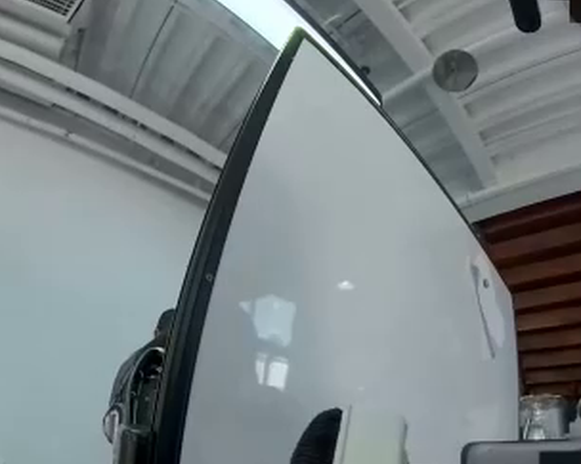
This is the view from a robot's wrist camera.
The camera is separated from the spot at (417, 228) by 0.490 m.
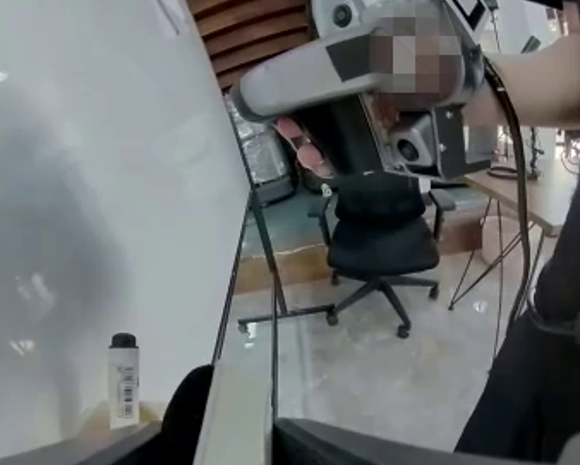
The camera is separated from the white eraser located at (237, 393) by 0.087 m.
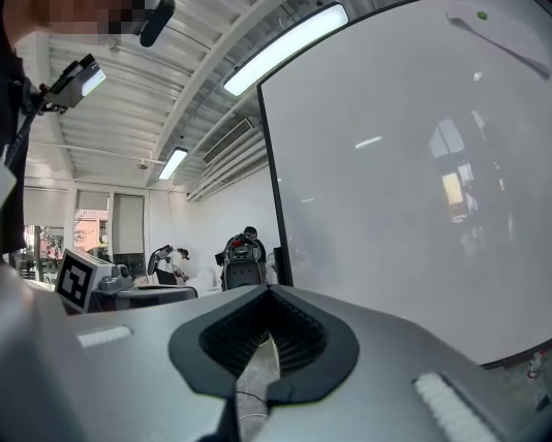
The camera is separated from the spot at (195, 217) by 3.967 m.
